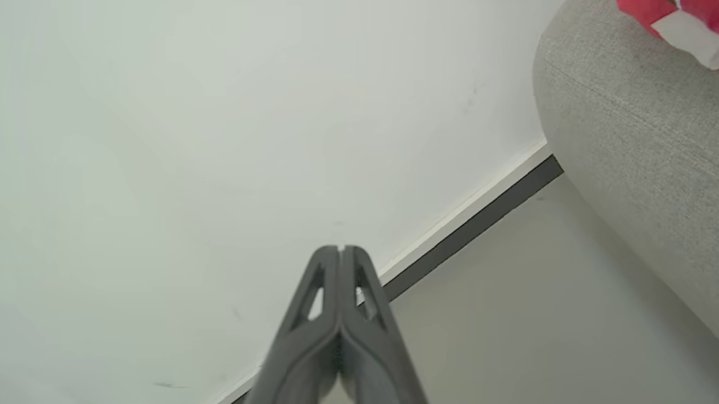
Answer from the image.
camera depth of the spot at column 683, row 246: 27.0 centimeters
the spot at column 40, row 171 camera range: 68.7 centimeters
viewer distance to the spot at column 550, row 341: 60.2 centimeters
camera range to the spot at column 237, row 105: 66.6 centimeters
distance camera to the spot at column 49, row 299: 81.1 centimeters
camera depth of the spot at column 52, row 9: 58.0 centimeters
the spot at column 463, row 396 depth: 64.1 centimeters
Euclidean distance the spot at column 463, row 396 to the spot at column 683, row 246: 45.0 centimeters
